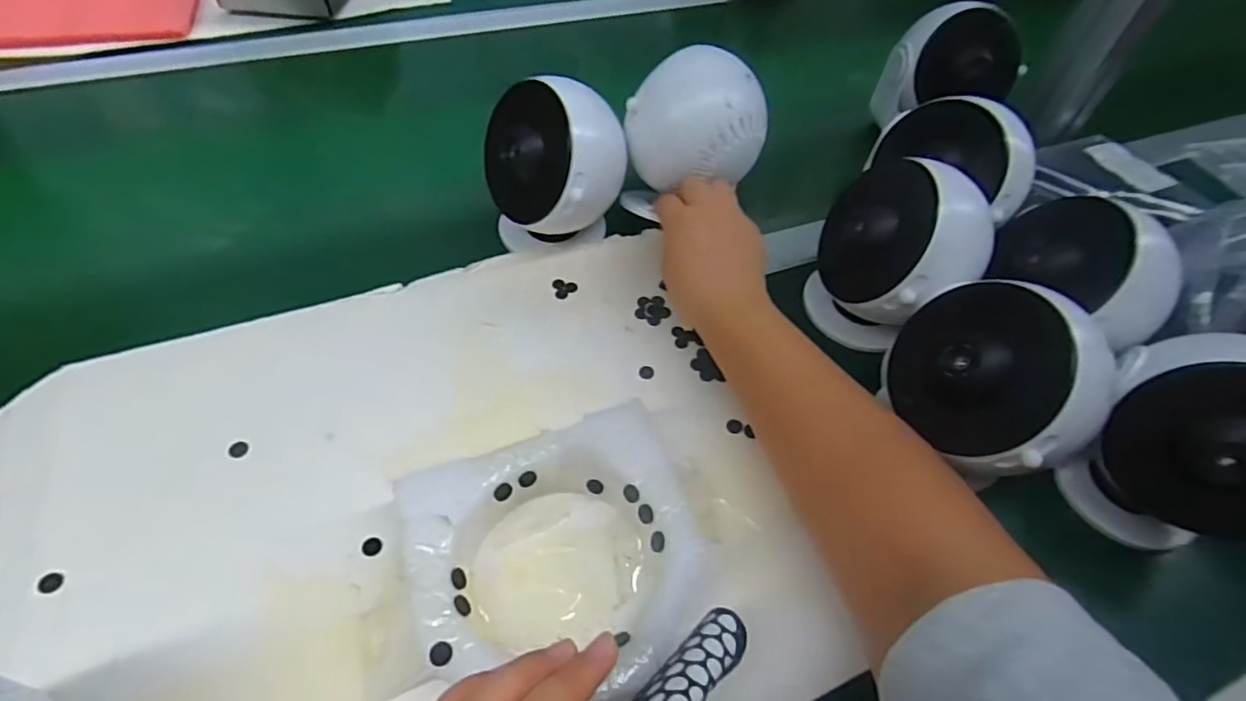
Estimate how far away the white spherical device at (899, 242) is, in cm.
41.2
